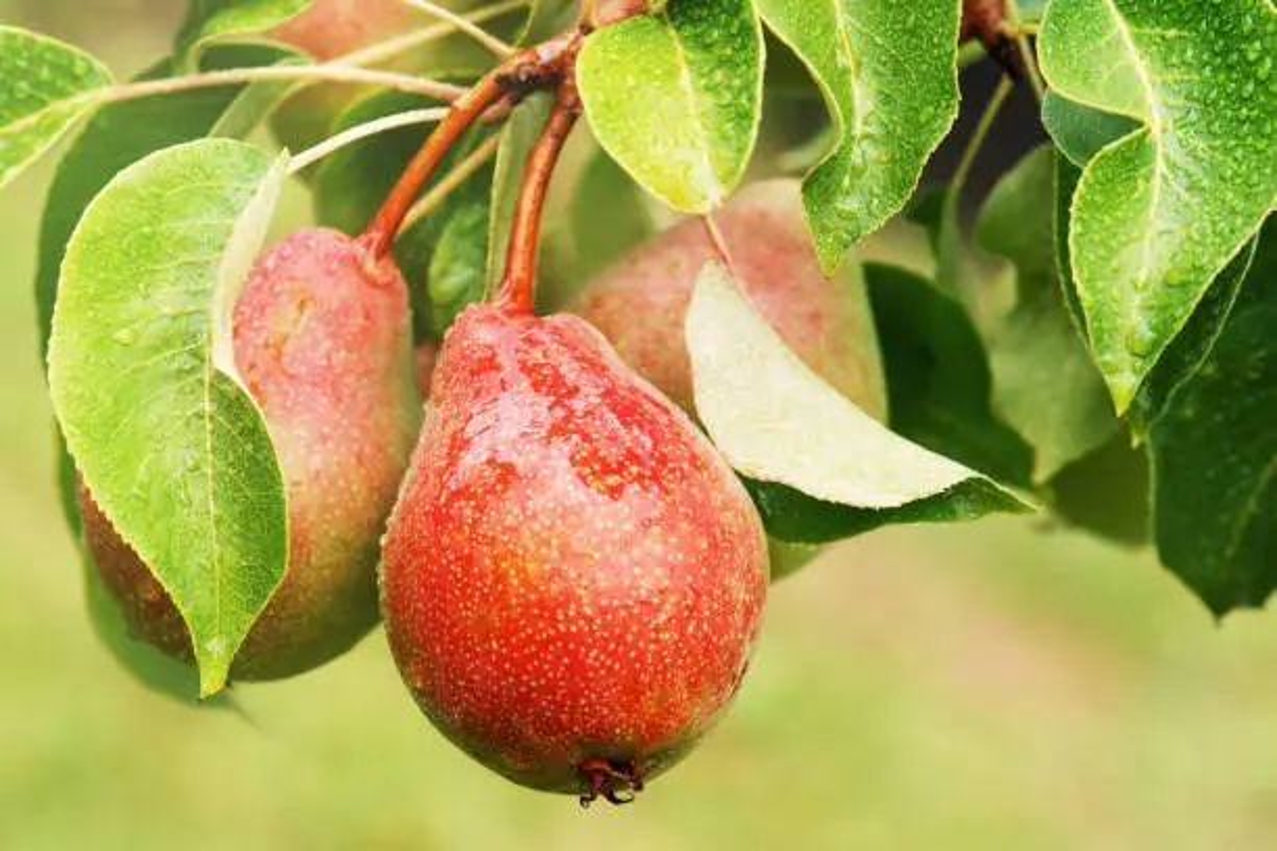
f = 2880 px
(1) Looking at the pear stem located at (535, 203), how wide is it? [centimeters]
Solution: about 0.5 cm
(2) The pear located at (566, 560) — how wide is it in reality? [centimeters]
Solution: about 6.6 cm
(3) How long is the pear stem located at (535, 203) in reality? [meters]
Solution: about 0.046 m
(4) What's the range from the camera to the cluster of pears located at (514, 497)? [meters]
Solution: about 0.491 m
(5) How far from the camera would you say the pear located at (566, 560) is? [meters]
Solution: about 0.487 m
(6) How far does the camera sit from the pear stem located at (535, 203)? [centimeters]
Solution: about 53.7 cm
